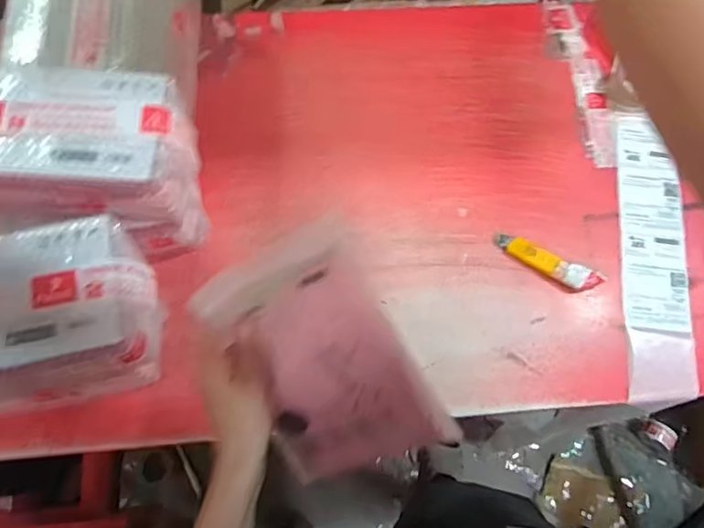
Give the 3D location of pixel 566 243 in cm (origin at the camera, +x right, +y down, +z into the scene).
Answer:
(34.2, -3.3, 90.2)

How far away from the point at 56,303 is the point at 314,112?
53.4 cm

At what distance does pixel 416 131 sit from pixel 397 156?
0.063 metres

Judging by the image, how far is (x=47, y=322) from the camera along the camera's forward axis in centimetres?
57.6

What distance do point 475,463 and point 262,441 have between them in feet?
4.229

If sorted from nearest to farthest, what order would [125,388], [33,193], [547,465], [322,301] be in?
[322,301] < [33,193] < [125,388] < [547,465]

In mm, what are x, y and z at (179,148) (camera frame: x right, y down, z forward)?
(-207, -139, 679)

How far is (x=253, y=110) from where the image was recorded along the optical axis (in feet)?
3.096

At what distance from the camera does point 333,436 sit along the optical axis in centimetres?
55.6

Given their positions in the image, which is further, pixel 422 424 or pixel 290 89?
pixel 290 89

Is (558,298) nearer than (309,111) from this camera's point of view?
Yes

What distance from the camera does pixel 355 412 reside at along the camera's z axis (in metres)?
0.531

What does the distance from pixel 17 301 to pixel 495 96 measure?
30.70 inches

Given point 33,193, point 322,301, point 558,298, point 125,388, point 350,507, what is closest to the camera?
point 322,301

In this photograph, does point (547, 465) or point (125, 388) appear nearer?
point (125, 388)

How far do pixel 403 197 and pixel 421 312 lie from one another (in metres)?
0.191

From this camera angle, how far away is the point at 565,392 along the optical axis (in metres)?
0.811

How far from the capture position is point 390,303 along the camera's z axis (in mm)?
839

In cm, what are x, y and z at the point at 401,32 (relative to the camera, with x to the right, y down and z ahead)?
(8.9, -41.3, 100.8)

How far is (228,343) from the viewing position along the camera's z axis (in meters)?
0.562

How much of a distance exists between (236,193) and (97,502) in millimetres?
523

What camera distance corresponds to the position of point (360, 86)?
981mm

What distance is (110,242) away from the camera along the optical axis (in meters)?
0.607
